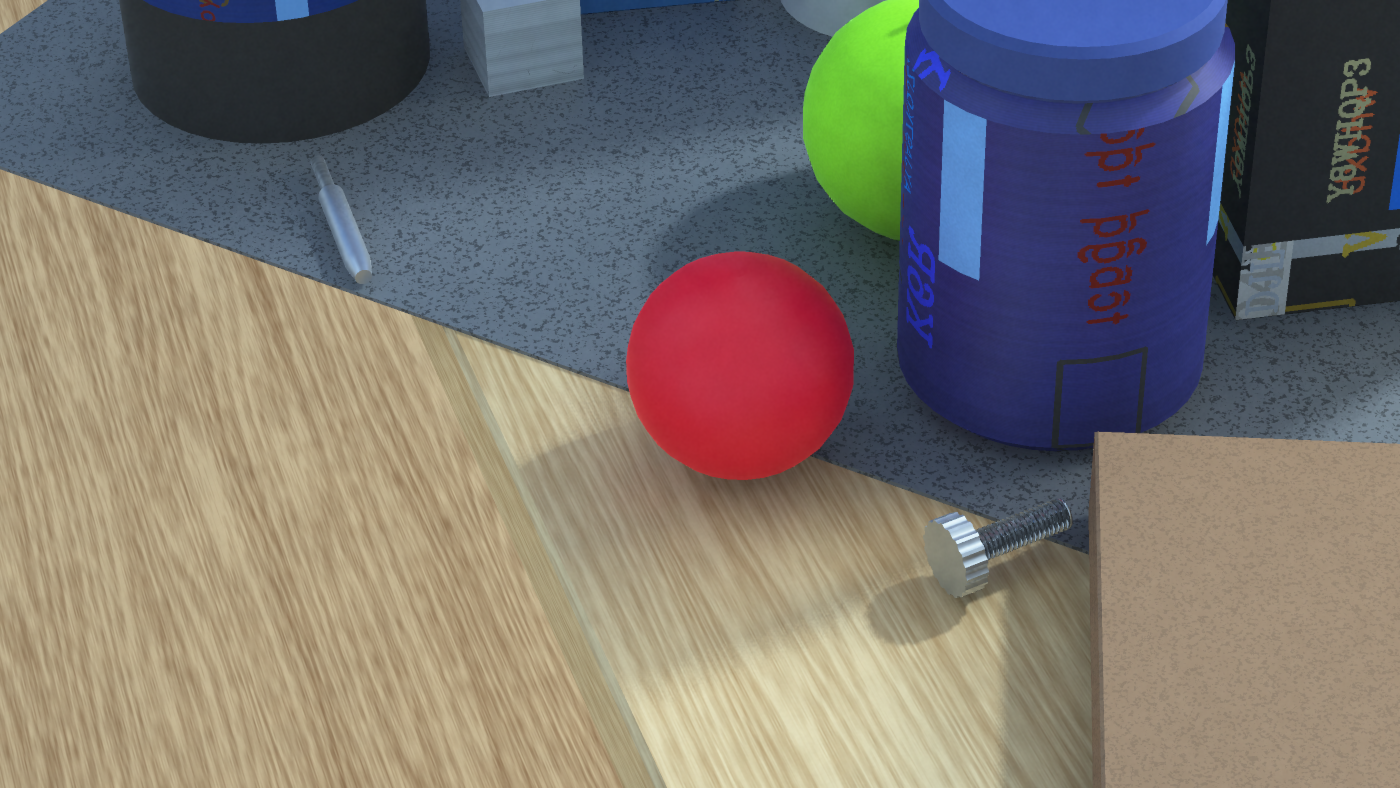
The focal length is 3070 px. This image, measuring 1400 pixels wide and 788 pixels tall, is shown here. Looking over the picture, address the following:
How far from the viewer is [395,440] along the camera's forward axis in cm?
224.7

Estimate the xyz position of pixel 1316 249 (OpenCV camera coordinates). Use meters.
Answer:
(0.158, -0.037, 0.786)

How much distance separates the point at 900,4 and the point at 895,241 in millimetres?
65

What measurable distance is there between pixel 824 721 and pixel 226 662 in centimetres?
142.6

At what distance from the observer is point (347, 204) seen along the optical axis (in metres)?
0.837

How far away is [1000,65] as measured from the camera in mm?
691

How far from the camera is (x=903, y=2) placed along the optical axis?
808mm

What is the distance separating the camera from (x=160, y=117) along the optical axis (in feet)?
2.893

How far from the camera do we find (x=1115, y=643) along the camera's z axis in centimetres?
66.5

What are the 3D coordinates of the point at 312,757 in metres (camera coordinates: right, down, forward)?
(-0.252, 0.236, 1.994)

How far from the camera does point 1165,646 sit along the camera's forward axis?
664mm

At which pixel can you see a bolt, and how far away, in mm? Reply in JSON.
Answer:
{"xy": [974, 548], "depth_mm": 705}

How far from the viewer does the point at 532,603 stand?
210.6 cm

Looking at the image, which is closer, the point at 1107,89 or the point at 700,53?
the point at 1107,89

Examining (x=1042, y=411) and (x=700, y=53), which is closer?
(x=1042, y=411)

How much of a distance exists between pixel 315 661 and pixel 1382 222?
137.0 centimetres

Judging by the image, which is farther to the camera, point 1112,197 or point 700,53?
point 700,53

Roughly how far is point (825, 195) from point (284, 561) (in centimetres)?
135.0
